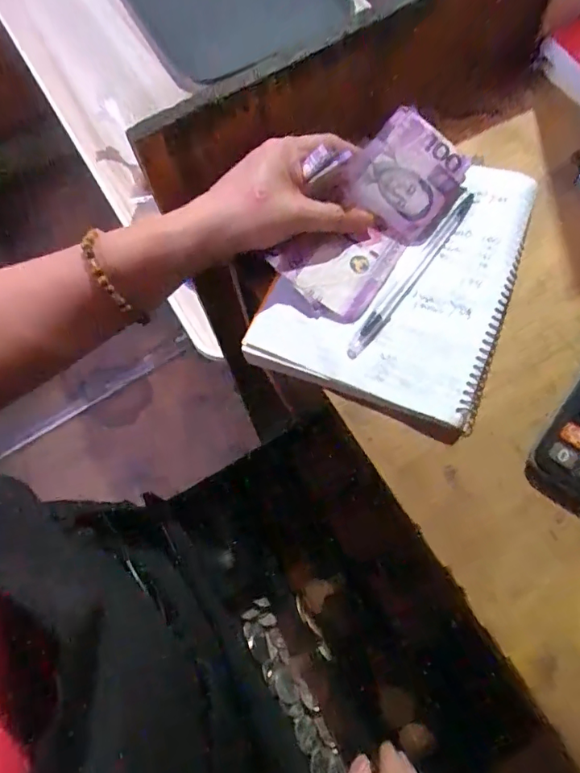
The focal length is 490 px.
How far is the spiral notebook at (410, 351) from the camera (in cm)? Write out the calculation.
Edge pixels: (495, 168), (393, 419)
True span ≈ 18.8 cm
Span in pixels = √((495 - 393)² + (419 - 168)²) = 271 px
Distance = focal length × true span / span in pixels = 490 × 18.8 / 271 = 34.0 cm
